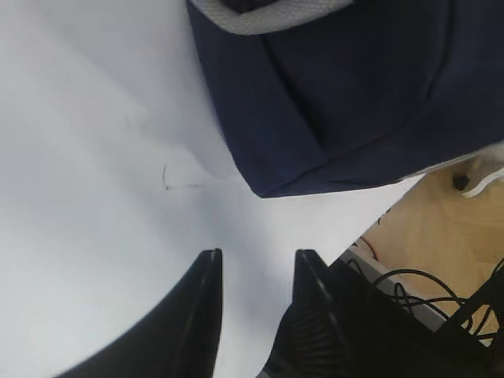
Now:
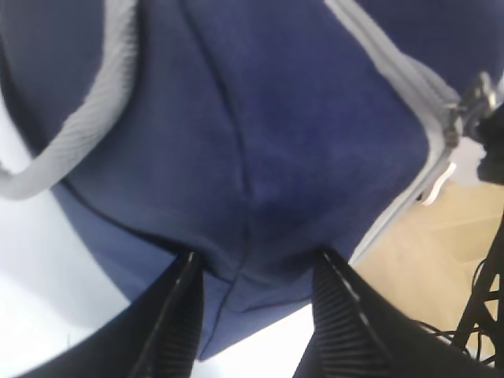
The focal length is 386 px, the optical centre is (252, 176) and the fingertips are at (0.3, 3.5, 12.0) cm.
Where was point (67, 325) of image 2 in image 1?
[163, 152]
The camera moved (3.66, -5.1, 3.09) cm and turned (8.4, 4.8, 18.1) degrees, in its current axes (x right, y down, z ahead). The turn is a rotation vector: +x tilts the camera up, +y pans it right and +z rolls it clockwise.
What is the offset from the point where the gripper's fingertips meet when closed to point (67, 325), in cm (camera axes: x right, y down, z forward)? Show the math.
Match in image 1: (163, 152)
Lens distortion: small
Corrected for the turn = (163, 152) rotated by (-8.4, -4.8, -18.1) degrees = (134, 243)
Disparity in y = 243 - 325 = -82 px
Pixels from centre = 243 - 176 = 67 px
Depth = (focal length * move down - pixels from centre * move ahead) / disparity = (386 * (-5.1) - 67 * 3.09) / (-82) = (-1968.6 - 207.03) / (-82) = -2175.63 / (-82) = 26.5 cm
Right of the camera ≈ -12.6 cm
Down from the camera ≈ 10.2 cm
From the fingertips = (right, down, depth) - fingertips = (-12.6, 10.2, 26.5) - (0.3, 3.5, 12.0) = (-12.9, 6.7, 14.5) cm
Between the fingers? no
